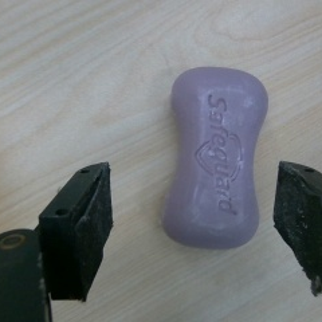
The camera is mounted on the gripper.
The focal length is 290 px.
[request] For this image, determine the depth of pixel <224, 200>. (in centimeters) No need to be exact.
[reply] 14 centimeters
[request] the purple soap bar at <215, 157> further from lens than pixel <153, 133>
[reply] no
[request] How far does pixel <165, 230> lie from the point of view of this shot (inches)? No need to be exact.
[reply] 6 inches
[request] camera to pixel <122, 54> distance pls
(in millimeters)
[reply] 175 millimeters
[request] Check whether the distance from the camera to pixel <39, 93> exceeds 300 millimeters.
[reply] no
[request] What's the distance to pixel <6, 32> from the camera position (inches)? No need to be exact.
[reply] 7 inches
